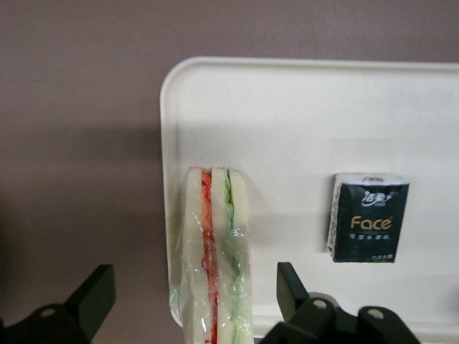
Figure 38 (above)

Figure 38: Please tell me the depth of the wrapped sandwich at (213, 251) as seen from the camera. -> roughly 20.8 centimeters
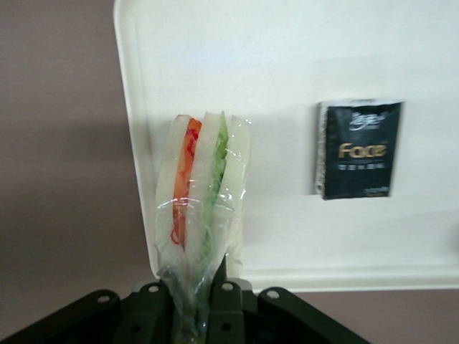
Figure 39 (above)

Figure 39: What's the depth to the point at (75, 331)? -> roughly 9.2 centimeters
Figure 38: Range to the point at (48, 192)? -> roughly 26.0 centimeters
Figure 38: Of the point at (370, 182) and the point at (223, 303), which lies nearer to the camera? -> the point at (223, 303)
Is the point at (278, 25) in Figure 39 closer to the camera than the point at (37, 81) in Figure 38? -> yes
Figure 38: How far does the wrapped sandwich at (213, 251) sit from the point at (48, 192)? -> roughly 17.2 centimeters
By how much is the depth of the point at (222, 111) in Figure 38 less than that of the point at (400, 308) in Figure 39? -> 5.4 centimeters
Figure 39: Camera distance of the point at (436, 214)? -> roughly 25.0 centimeters
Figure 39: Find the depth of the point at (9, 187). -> roughly 24.6 centimeters
